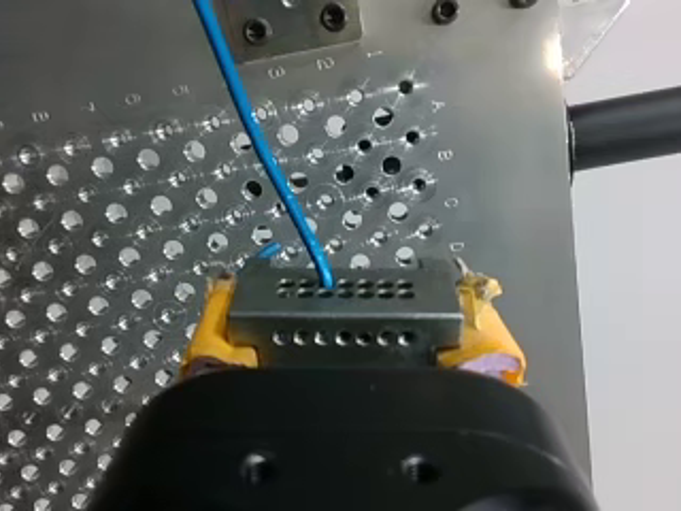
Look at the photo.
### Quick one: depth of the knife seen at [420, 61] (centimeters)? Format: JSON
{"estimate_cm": null}

### Distance from camera to point [345, 199]: does it exceed 10 cm? Format: JSON
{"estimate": true}

### Can the camera see the perforated bench right now? Format: JSON
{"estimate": true}

